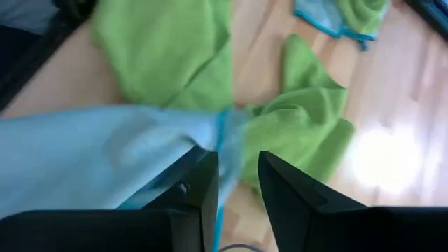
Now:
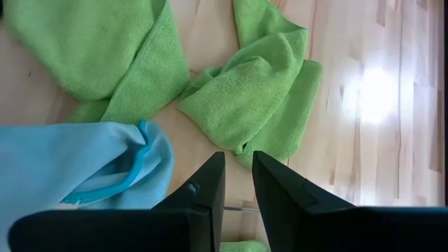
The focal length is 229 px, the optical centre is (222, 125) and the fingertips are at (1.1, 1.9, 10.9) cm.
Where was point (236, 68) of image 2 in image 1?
[278, 112]
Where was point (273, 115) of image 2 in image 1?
[301, 163]
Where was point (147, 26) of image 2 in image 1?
[207, 56]
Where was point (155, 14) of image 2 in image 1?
[217, 47]
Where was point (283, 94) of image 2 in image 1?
[314, 146]
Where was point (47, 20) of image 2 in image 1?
[127, 35]
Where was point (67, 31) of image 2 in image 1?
[140, 47]
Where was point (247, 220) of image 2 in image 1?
out of view
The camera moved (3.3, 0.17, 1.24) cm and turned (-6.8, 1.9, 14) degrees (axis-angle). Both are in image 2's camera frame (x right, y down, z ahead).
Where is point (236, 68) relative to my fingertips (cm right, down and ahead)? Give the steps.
Same point in image 1: (278, 112)
Lens distortion: small
Without the rotation = (278, 112) rotated by (6.8, -1.9, -14) degrees = (263, 72)
Disparity in x = 263 - 236 = 27 px
Pixels from centre = 263 - 222 = 41 px
Depth = (focal length · move right - pixels from centre · move ahead) / disparity = (229 · 3.3 - 41 · 1.24) / 27 = (755.7 - 50.84) / 27 = 704.86 / 27 = 26.1 cm
Right of the camera = (x - centre x) · depth / focal length = (236 - 222) · 26.1 / 229 = 1.6 cm
Down from the camera = (y - centre y) · depth / focal length = (68 - 125) · 26.1 / 229 = -6.5 cm
Offset = (right, down, depth) - fingertips = (1.6, -6.5, 26.1) - (1.1, 1.9, 10.9) = (0.5, -8.4, 15.2) cm
Between the fingers? no
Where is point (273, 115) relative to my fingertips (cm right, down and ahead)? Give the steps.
Same point in image 1: (301, 163)
Lens distortion: small
Without the rotation = (301, 163) rotated by (6.8, -1.9, -14) degrees = (296, 117)
Disparity in x = 296 - 273 = 23 px
Pixels from centre = 296 - 222 = 74 px
Depth = (focal length · move right - pixels from centre · move ahead) / disparity = (229 · 3.3 - 74 · 1.24) / 23 = (755.7 - 91.76) / 23 = 663.94 / 23 = 28.9 cm
Right of the camera = (x - centre x) · depth / focal length = (273 - 222) · 28.9 / 229 = 6.4 cm
Down from the camera = (y - centre y) · depth / focal length = (115 - 125) · 28.9 / 229 = -1.3 cm
Offset = (right, down, depth) - fingertips = (6.4, -1.3, 28.9) - (1.1, 1.9, 10.9) = (5.3, -3.2, 18.0) cm
Between the fingers? no
